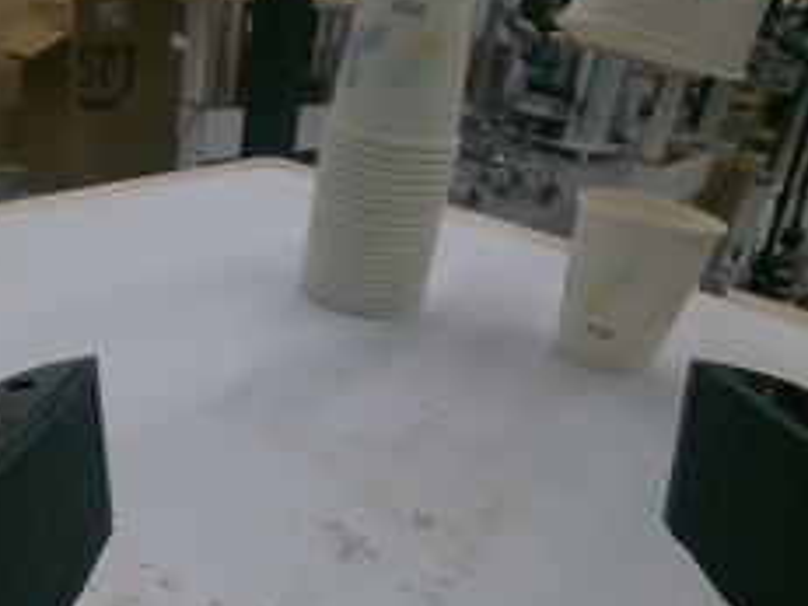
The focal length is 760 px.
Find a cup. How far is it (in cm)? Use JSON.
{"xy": [645, 246], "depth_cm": 36.0}
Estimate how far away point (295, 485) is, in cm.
27.3
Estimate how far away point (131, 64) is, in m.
2.47
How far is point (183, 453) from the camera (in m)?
0.28
